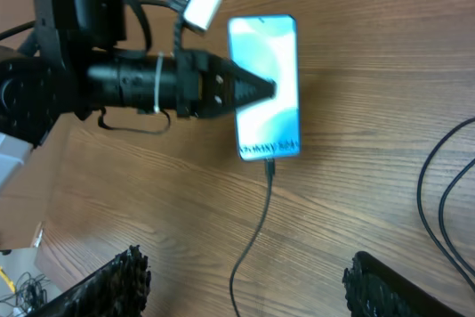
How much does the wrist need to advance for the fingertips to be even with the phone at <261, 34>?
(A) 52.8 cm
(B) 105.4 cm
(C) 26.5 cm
C
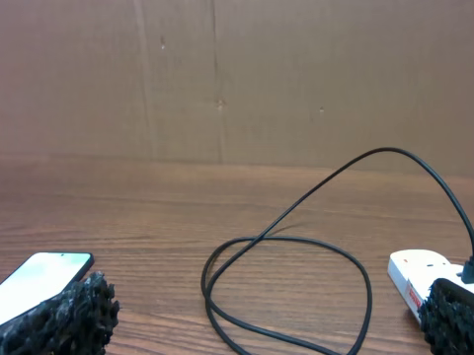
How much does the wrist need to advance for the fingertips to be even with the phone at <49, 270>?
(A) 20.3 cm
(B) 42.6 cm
A
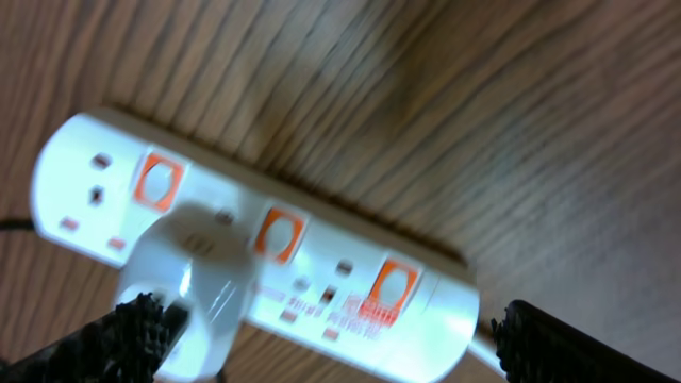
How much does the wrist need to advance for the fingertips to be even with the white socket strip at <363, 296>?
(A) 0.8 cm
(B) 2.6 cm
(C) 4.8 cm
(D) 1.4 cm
C
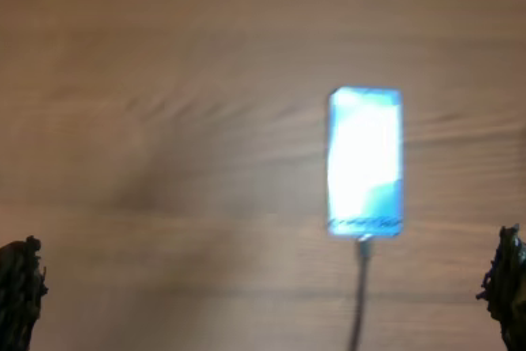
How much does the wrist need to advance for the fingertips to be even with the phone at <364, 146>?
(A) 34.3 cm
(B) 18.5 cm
A
